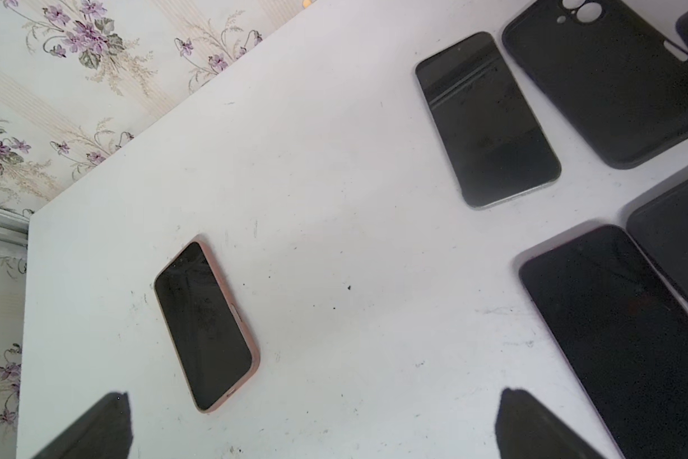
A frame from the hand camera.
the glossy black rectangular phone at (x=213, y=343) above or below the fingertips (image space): above
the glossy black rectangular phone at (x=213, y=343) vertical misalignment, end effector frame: down 19 centimetres
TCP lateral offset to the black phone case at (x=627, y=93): right 23 centimetres
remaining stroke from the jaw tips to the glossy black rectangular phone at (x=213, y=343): 20 centimetres
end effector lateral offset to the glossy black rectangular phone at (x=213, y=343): left 9 centimetres
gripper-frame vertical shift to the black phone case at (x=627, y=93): up 3 centimetres
